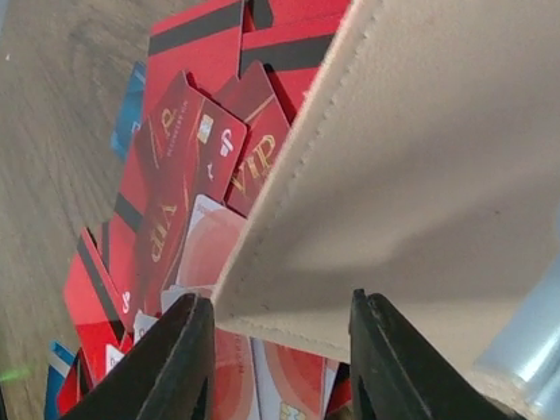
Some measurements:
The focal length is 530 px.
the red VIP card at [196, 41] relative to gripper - Left 39 millimetres, up 8 millimetres and forward 167 millimetres.
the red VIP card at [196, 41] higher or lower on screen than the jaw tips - Higher.
